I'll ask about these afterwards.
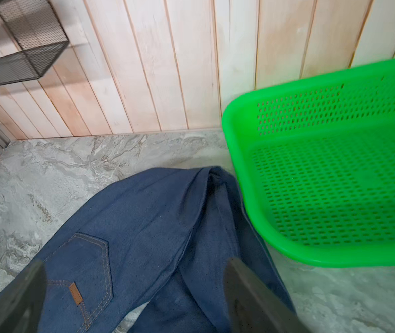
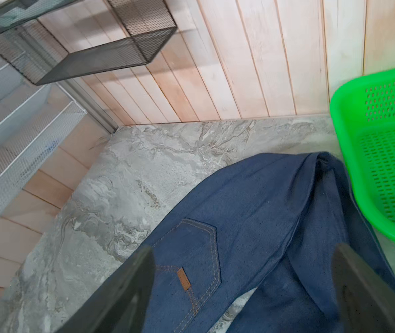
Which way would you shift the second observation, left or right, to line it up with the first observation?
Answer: left
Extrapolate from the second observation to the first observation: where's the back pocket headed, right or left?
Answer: left
